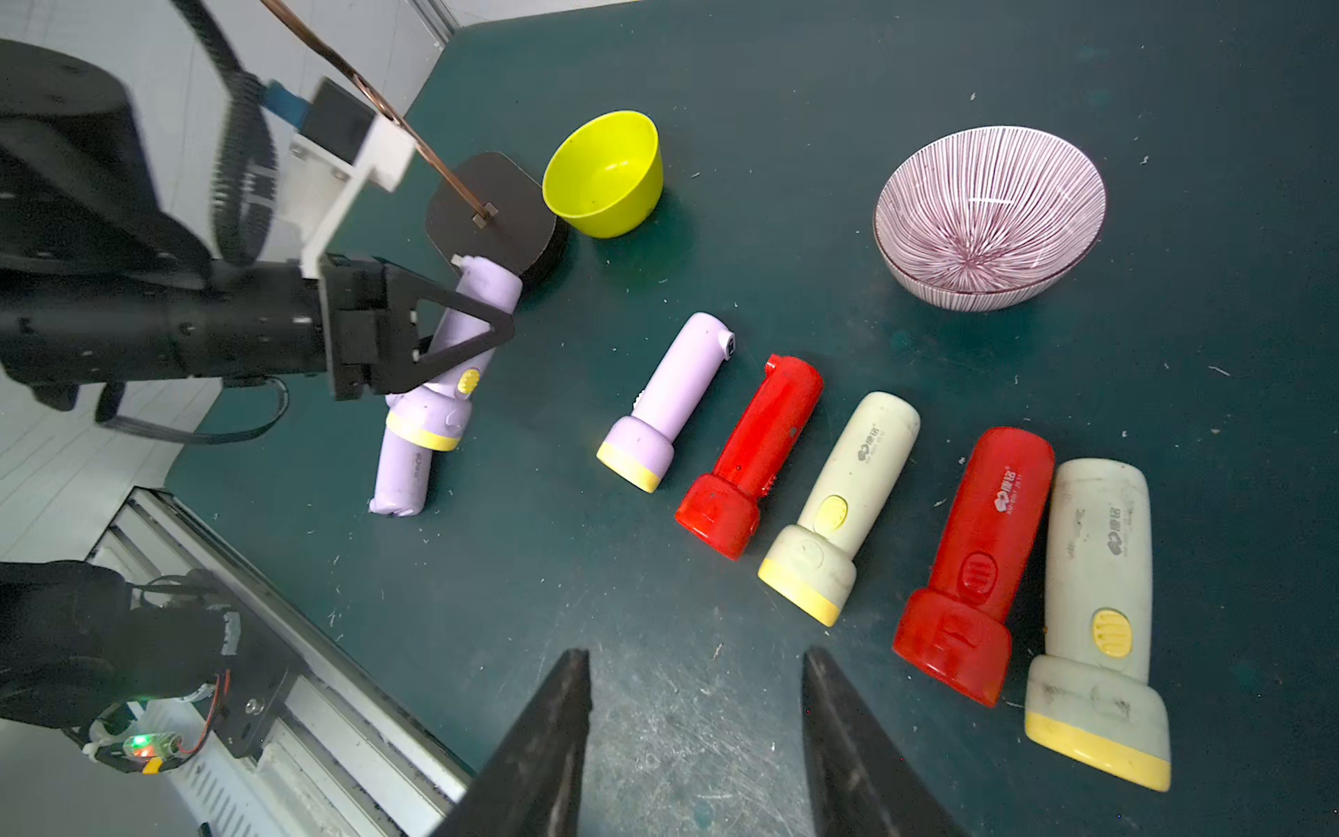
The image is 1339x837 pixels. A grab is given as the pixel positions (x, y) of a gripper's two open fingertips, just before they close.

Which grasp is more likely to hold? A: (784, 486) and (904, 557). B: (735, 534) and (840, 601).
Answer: A

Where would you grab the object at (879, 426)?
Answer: [[803, 482], [895, 534]]

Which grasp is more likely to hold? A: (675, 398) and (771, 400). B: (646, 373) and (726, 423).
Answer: B

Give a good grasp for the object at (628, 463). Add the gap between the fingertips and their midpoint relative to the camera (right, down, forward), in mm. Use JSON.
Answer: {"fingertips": [[641, 376], [725, 432]], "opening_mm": 82, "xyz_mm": [-3, -4, 337]}

